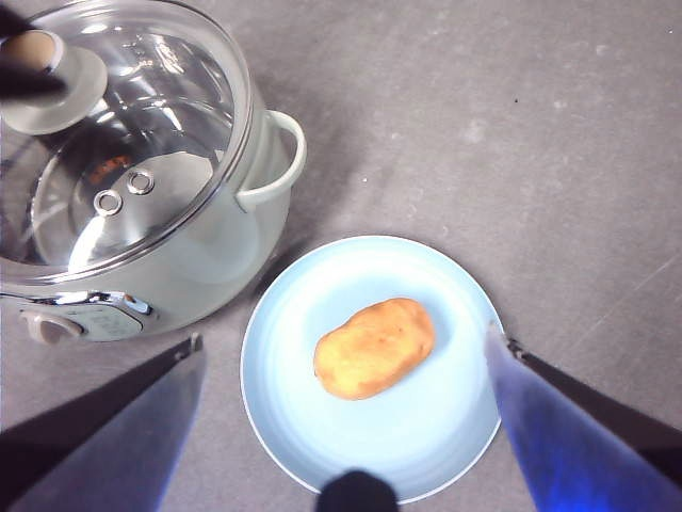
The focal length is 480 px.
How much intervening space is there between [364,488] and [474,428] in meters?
0.088

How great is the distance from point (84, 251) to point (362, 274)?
22.9 centimetres

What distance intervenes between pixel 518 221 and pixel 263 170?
0.226 m

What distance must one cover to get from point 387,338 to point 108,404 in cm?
26.4

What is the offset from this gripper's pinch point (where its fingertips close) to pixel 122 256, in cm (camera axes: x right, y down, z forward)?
(-13.5, -2.5, 15.3)

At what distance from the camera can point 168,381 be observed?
0.093m

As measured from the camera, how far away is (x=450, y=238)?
42.0 centimetres

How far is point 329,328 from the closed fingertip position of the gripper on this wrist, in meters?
0.257

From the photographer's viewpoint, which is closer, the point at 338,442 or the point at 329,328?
the point at 338,442

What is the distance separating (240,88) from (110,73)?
5.81 inches

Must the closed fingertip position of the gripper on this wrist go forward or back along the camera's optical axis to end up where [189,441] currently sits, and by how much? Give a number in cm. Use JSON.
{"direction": "back", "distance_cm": 3.6}

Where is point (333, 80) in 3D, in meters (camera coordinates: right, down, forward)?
(-0.017, -0.183, 0.506)

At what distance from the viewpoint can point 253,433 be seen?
1.202 feet

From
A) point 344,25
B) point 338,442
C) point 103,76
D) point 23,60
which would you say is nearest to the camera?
point 23,60

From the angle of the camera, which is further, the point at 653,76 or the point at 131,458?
the point at 653,76

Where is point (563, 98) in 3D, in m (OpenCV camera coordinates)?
(0.207, -0.151, 0.468)

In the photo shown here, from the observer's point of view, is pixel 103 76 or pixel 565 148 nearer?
pixel 103 76

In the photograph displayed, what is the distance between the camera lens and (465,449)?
33.7 centimetres

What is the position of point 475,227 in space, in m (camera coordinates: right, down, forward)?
(0.111, -0.024, 0.422)

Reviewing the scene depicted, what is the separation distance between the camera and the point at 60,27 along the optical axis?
1.226 ft

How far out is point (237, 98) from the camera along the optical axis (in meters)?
0.337

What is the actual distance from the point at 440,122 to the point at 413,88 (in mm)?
51

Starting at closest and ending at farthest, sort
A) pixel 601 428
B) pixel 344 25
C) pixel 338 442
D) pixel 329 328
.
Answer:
1. pixel 601 428
2. pixel 338 442
3. pixel 329 328
4. pixel 344 25

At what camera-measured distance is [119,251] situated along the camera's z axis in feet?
0.946

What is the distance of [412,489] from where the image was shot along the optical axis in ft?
1.087

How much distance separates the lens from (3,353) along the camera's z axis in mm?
412

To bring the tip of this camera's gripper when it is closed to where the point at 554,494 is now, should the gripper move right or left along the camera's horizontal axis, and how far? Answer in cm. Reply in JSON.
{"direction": "right", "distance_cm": 3.6}
